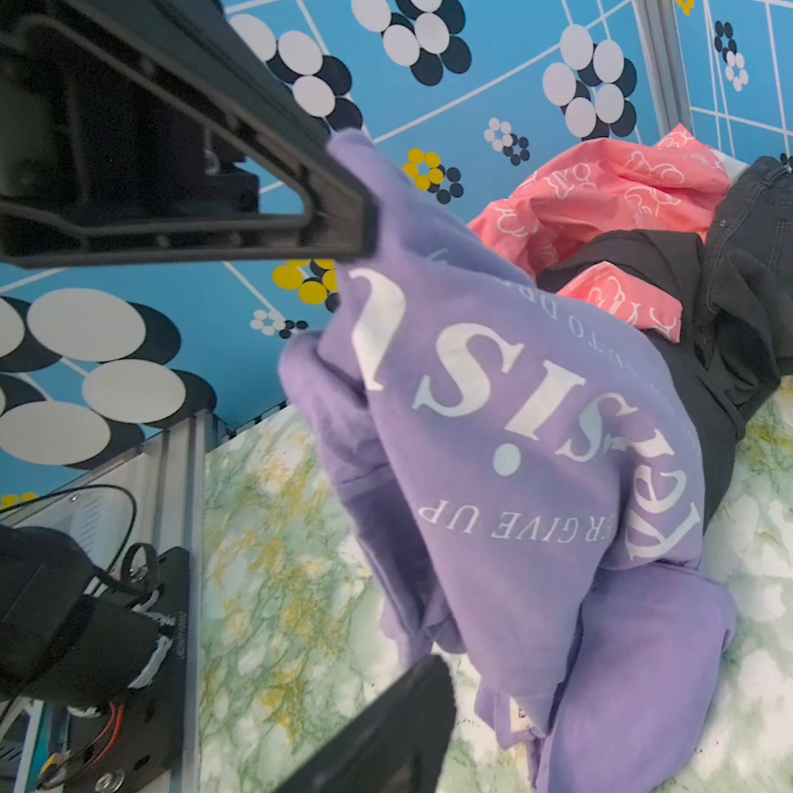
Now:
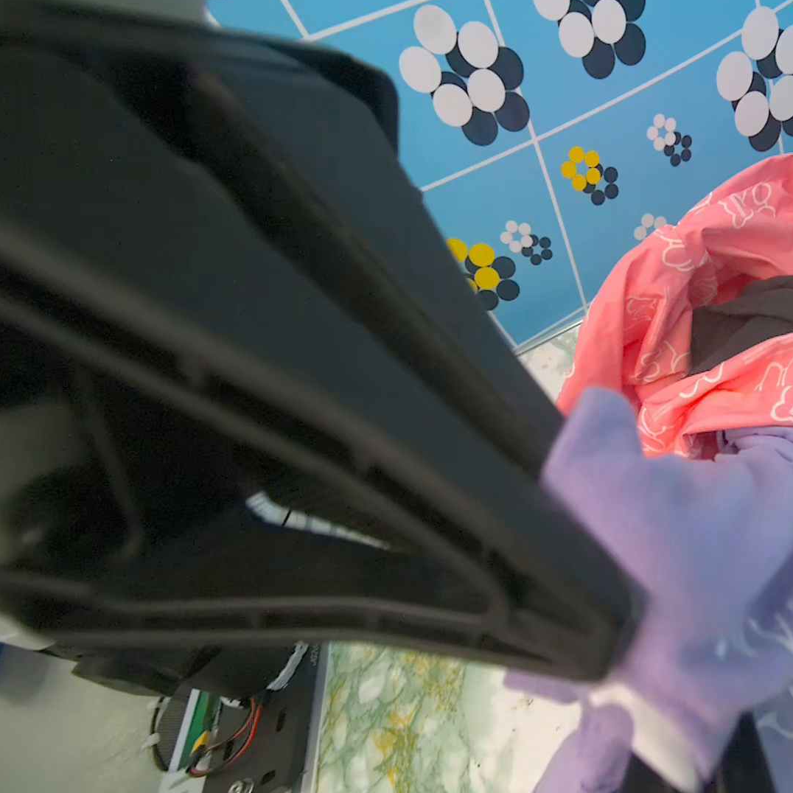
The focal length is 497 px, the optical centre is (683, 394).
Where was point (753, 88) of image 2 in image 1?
[578, 94]
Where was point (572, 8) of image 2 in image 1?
[393, 21]
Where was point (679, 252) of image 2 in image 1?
[513, 220]
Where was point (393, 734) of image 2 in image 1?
[280, 688]
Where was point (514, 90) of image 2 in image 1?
[344, 96]
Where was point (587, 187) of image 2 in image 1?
[431, 187]
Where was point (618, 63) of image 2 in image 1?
[447, 72]
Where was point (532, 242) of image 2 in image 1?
hidden
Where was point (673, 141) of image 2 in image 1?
[511, 142]
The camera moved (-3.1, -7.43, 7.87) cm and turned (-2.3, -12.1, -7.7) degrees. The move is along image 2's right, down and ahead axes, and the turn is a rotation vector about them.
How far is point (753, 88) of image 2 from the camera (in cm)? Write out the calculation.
In image 1: (578, 94)
Lens distortion: small, but non-square pixels can throw off triangulation
Depth ≈ 60.0 cm
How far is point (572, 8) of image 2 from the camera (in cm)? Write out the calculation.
In image 1: (393, 21)
Lens distortion: small, but non-square pixels can throw off triangulation
Depth ≈ 48.6 cm
